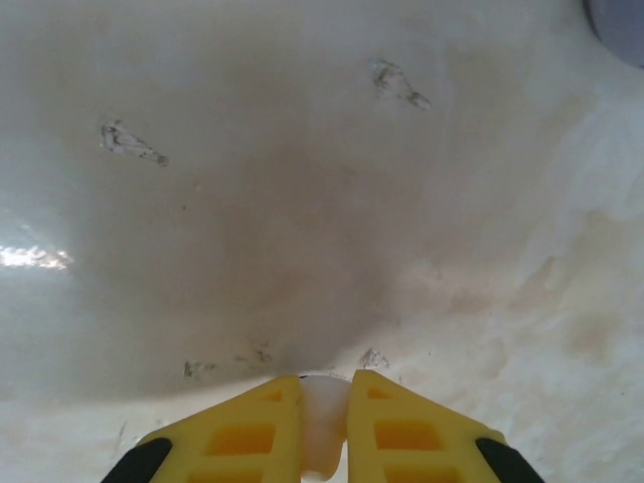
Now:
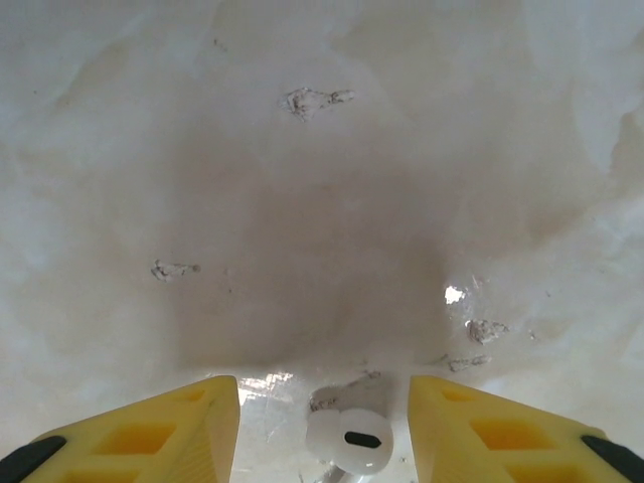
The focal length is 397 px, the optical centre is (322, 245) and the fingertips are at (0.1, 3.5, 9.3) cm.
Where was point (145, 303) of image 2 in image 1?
[64, 158]
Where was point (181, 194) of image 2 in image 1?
[205, 71]
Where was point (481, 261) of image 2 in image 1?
[409, 305]
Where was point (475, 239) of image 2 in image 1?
[417, 287]
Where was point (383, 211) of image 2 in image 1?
[377, 223]
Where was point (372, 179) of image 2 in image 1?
[389, 190]
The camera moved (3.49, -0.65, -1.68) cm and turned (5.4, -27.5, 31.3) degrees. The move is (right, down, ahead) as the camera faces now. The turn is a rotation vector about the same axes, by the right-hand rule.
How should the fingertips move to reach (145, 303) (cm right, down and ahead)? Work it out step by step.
Match in image 1: (64, 158)
Lens distortion: small
Corrected for the turn = (64, 158) rotated by (-5.4, 27.5, -31.3) degrees = (280, 282)
Disparity in x = 280 − 145 = 135 px
Pixels from centre = 280 − 322 = -42 px
Depth = (focal length × move right − pixels from centre × move ahead) / disparity = (397 × 3.49 − (-42) × (-1.68)) / 135 = (1385.53 − 70.56) / 135 = 1314.97 / 135 = 9.7 cm
Right of the camera = (x − centre x) × depth / focal length = (145 − 322) × 9.7 / 397 = -4.3 cm
Down from the camera = (y − centre y) × depth / focal length = (303 − 245) × 9.7 / 397 = 1.4 cm
Offset = (right, down, depth) − fingertips = (-4.3, 1.4, 9.7) − (0.1, 3.5, 9.3) = (-4.4, -2.1, 0.4) cm
Between the fingers? maybe
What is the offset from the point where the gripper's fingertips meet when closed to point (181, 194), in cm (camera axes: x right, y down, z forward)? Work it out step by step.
Match in image 1: (205, 71)
Lens distortion: small
Corrected for the turn = (205, 71) rotated by (-5.4, 27.5, -31.3) degrees = (334, 151)
Disparity in x = 334 − 181 = 153 px
Pixels from centre = 334 − 322 = 12 px
Depth = (focal length × move right − pixels from centre × move ahead) / disparity = (397 × 3.49 − 12 × (-1.68)) / 153 = (1385.53 − (-20.16)) / 153 = 1405.69 / 153 = 9.2 cm
Right of the camera = (x − centre x) × depth / focal length = (181 − 322) × 9.2 / 397 = -3.3 cm
Down from the camera = (y − centre y) × depth / focal length = (194 − 245) × 9.2 / 397 = -1.2 cm
Offset = (right, down, depth) − fingertips = (-3.3, -1.2, 9.2) − (0.1, 3.5, 9.3) = (-3.4, -4.7, -0.1) cm
Between the fingers? no
